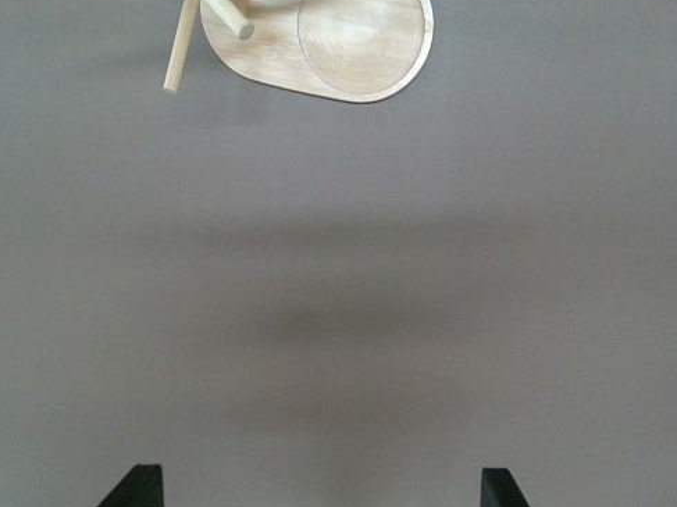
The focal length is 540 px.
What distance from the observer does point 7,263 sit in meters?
0.585

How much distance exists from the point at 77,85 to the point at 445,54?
1.174 feet

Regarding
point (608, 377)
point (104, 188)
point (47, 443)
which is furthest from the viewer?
point (47, 443)

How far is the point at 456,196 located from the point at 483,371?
0.667ft

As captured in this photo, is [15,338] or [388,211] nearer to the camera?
[388,211]

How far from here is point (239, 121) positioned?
0.541 meters

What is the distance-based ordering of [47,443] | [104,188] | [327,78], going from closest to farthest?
[327,78] → [104,188] → [47,443]

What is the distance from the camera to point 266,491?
25.64 inches

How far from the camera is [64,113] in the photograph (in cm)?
54.4

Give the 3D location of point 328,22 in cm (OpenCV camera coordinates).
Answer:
(-0.9, -21.6, 51.2)

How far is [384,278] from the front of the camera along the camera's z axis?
0.577 m

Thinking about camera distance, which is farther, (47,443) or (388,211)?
(47,443)

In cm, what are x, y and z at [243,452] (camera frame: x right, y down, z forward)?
(-11.3, 23.7, 63.8)

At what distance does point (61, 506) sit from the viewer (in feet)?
2.186

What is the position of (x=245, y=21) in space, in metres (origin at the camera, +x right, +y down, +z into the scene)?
(-0.046, -0.114, 0.271)

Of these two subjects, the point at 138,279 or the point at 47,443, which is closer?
the point at 138,279

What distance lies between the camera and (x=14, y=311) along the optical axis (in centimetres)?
59.9

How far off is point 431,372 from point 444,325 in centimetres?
5.9

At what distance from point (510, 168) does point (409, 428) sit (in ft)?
1.036

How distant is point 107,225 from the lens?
0.571 m

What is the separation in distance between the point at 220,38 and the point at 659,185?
462 mm

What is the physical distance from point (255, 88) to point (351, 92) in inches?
3.67

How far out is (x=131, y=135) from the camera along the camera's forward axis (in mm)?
547
